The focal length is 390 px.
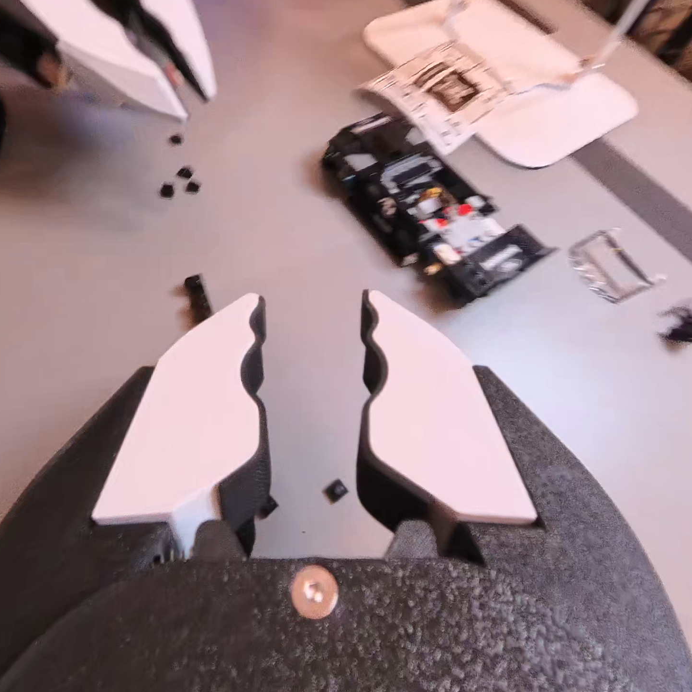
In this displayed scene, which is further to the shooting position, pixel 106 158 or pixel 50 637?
pixel 106 158

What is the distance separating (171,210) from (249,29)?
227mm

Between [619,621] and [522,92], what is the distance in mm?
410

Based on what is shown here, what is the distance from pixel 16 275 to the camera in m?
0.211

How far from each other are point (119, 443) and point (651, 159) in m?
0.444

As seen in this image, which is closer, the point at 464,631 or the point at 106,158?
the point at 464,631

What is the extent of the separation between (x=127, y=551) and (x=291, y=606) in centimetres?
2.6

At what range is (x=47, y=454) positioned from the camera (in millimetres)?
180

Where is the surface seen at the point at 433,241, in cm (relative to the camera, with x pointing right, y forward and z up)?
(5.2, 24.0, 6.6)

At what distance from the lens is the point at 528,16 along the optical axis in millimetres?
412

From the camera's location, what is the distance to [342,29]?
35.7 cm

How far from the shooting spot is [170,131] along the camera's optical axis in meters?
0.273

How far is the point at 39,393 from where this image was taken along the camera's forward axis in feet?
0.623

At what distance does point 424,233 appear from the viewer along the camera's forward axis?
0.238 metres

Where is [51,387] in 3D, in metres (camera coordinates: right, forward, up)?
(-0.156, 0.192, -0.021)

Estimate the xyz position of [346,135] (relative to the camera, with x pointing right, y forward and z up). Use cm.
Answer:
(-0.1, 26.0, 14.8)

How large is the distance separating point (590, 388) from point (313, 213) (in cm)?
20.6

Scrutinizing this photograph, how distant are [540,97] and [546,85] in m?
0.020

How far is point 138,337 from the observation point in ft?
0.689

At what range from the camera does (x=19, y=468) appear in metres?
0.176
